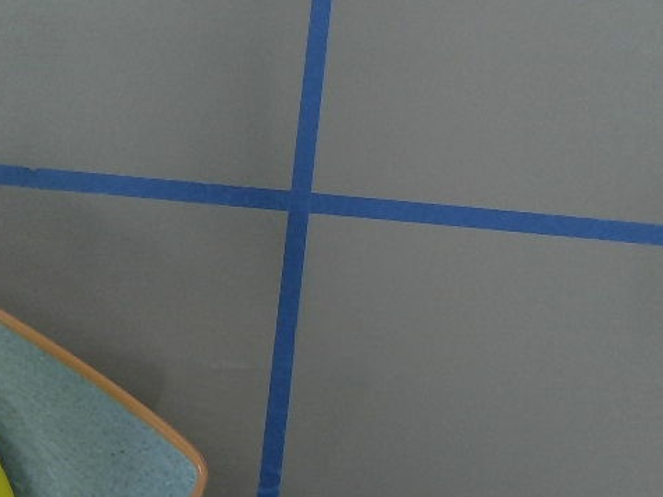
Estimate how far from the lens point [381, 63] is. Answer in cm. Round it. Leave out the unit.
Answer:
32
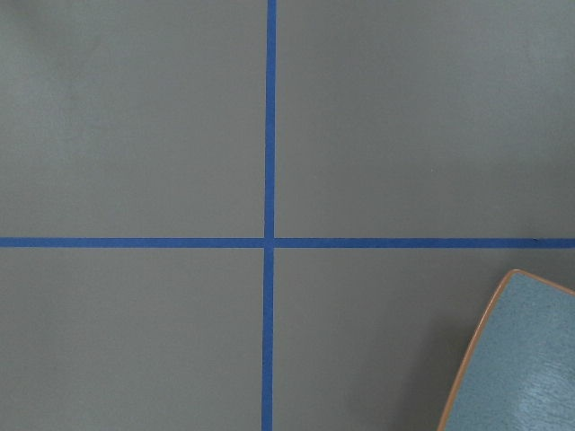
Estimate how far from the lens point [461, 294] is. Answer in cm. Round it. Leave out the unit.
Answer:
41
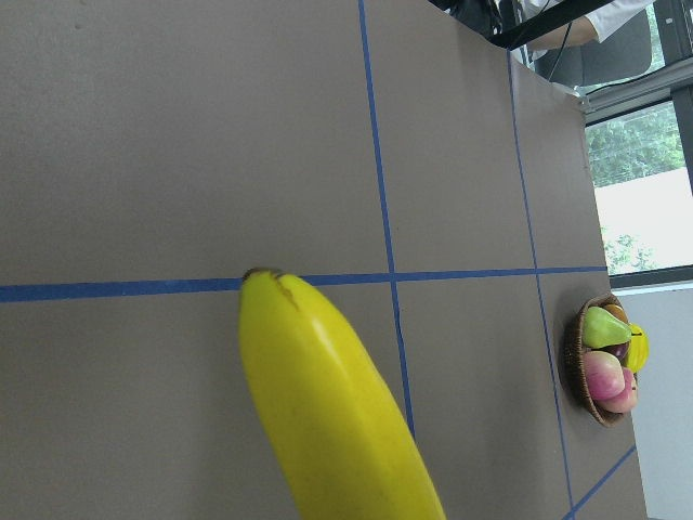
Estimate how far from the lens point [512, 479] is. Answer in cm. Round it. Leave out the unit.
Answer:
70
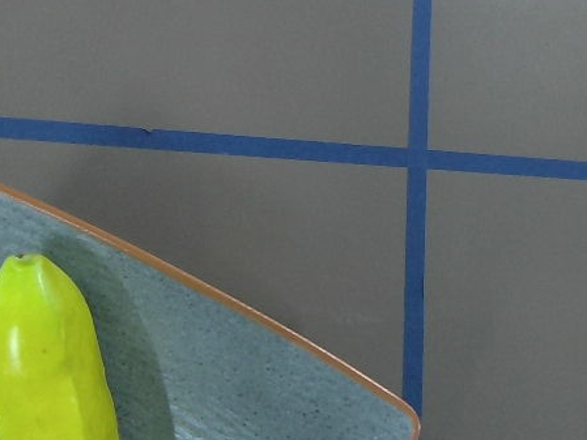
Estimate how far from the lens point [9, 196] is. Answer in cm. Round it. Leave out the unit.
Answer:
23
